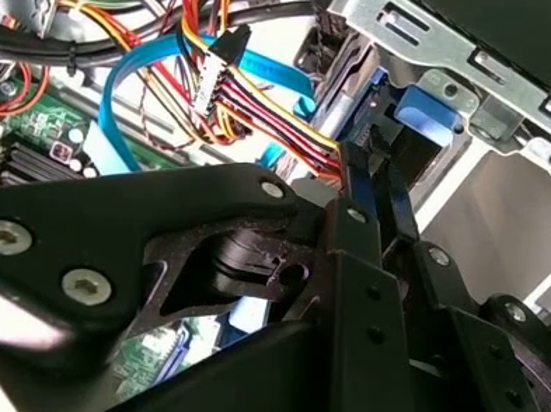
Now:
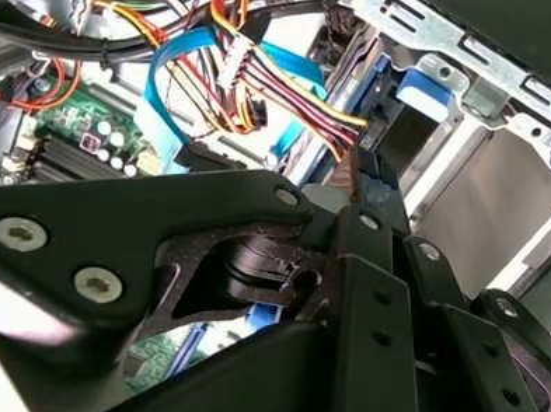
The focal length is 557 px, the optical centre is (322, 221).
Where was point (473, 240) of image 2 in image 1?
[474, 262]
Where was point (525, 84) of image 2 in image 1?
[544, 106]
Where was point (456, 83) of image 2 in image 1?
[463, 103]
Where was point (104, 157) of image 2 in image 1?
[76, 167]
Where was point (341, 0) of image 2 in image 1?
[331, 7]
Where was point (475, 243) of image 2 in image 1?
[478, 266]
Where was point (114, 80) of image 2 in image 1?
[87, 84]
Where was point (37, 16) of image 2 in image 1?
out of view
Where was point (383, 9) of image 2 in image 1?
[380, 17]
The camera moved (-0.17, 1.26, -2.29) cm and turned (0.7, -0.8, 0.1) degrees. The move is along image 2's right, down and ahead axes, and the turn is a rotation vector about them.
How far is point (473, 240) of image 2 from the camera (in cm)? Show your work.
Match in image 1: (474, 262)
Lens distortion: small
Without the rotation = (474, 262) rotated by (-0.7, 0.8, -0.1) degrees = (483, 269)
Parallax in y = 269 - 240 = 29 px
Pixels from centre = 269 - 221 = 48 px
Depth = (focal length · move down - pixels from centre · move ahead) / parallax = (557 · 1.26 - 48 · (-2.29)) / 29 = (701.82 - (-109.92)) / 29 = 811.74 / 29 = 28.0 cm
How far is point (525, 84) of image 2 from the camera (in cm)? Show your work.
Match in image 1: (544, 106)
Lens distortion: small
Without the rotation = (544, 106) rotated by (-0.7, 0.8, -0.1) degrees = (552, 112)
Parallax in y = 112 - 84 = 28 px
Pixels from centre = 112 - 221 = -109 px
Depth = (focal length · move down - pixels from centre · move ahead) / parallax = (557 · 1.26 - (-109) · (-2.29)) / 28 = (701.82 - 249.61) / 28 = 452.21 / 28 = 16.2 cm
